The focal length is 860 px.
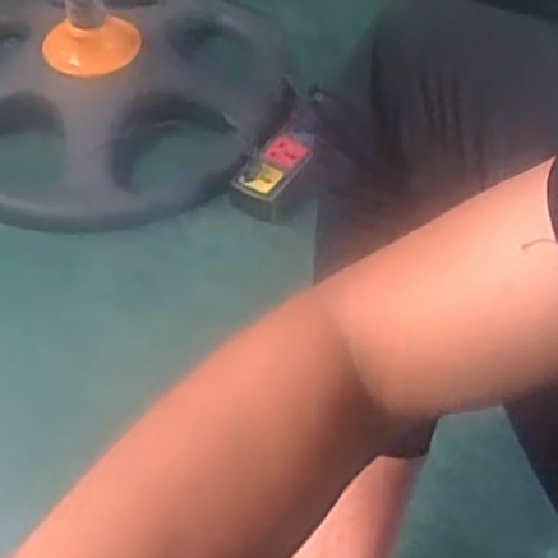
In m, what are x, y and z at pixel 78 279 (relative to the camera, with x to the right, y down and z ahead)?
(-0.235, 0.000, 1.003)

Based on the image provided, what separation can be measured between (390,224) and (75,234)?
0.412 m

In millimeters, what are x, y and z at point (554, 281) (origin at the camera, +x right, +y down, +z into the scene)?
(96, 1, 302)

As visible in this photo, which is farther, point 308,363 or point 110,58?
point 110,58

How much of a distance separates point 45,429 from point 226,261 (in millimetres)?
296

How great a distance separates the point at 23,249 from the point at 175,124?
0.251 meters

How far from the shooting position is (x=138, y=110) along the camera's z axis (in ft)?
3.581

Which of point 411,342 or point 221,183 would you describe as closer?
point 411,342

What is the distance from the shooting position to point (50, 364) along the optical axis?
94.2 cm

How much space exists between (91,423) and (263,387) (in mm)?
620

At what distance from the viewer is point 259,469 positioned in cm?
31.6

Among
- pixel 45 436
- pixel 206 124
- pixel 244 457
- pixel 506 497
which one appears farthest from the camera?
pixel 206 124

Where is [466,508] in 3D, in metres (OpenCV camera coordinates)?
(0.173, 0.213, 0.807)

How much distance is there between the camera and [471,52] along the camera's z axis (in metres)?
1.149

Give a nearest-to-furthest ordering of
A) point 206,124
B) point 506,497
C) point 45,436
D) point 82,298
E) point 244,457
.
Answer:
1. point 244,457
2. point 506,497
3. point 45,436
4. point 82,298
5. point 206,124

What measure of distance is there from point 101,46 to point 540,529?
2.498ft

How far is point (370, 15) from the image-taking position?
124.6 centimetres

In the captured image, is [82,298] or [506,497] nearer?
[506,497]

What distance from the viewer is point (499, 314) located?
0.312 meters

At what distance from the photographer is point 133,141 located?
1.076m

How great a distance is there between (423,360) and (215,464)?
8.8cm

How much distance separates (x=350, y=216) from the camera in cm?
110.3

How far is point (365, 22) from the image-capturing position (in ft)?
4.072
